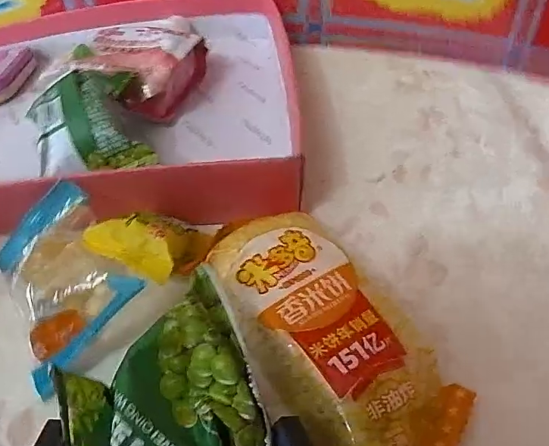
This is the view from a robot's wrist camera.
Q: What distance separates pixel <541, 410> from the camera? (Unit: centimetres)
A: Approximately 12.6 centimetres
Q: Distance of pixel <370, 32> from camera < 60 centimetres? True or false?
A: True
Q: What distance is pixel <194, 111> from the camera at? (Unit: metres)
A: Approximately 0.225 metres
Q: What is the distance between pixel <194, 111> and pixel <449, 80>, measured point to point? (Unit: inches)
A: Approximately 6.0 inches
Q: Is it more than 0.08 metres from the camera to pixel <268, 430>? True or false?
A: True
